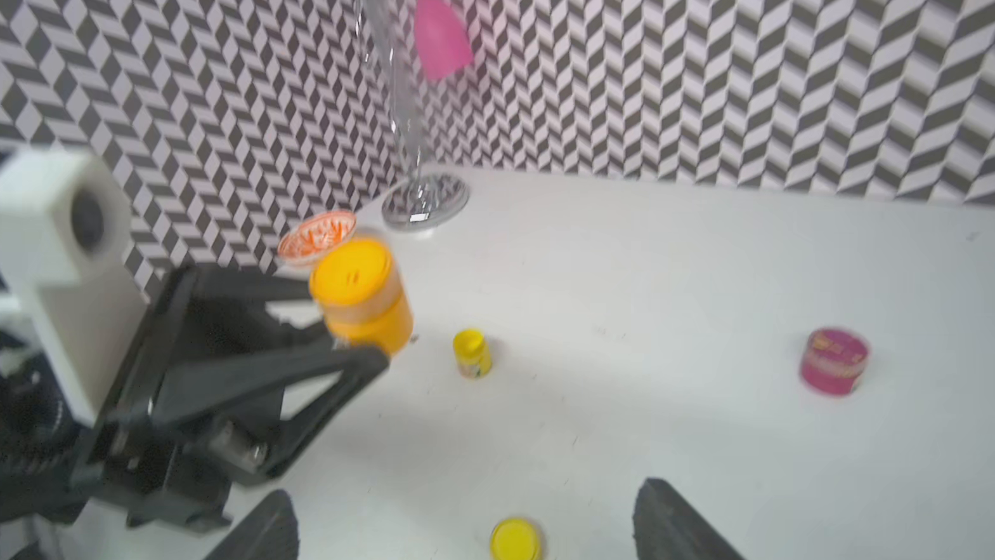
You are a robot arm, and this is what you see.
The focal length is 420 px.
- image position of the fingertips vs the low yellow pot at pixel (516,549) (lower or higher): higher
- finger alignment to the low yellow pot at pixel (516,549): right by 0.047 m and down by 0.186 m
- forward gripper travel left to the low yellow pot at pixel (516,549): 0.105 m
